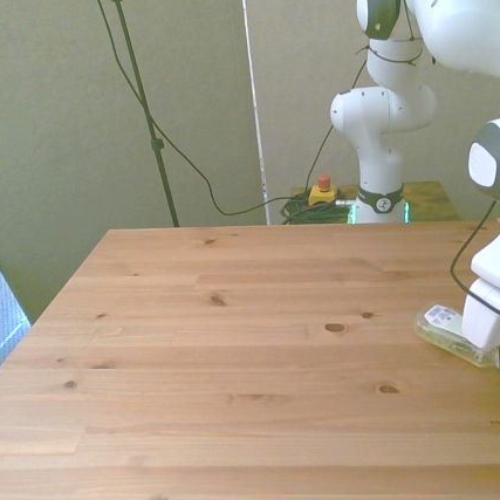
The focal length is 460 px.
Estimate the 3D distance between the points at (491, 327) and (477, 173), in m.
0.181
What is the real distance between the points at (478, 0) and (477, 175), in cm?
24.0
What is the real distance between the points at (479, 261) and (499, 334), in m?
0.086
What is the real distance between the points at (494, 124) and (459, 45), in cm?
16.0
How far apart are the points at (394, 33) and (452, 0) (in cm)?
18.0
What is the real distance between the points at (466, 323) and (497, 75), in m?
0.363
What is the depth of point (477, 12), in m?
0.589
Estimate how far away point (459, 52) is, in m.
0.622
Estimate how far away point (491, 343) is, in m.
0.509
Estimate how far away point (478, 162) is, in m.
0.537
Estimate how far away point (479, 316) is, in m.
0.498
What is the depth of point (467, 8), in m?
0.591
